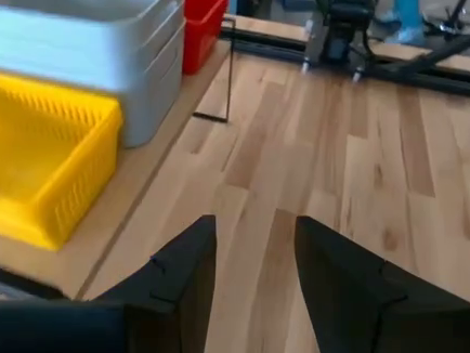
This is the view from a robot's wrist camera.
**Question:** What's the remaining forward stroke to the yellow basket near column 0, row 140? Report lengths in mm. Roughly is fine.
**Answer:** 215

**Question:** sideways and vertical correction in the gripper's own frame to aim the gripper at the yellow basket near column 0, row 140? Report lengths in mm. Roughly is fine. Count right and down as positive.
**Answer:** -223, 27

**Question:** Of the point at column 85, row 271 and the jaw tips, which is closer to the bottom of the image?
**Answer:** The point at column 85, row 271.

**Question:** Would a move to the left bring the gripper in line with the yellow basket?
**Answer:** Yes.

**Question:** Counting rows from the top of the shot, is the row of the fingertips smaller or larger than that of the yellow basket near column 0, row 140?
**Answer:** Larger.

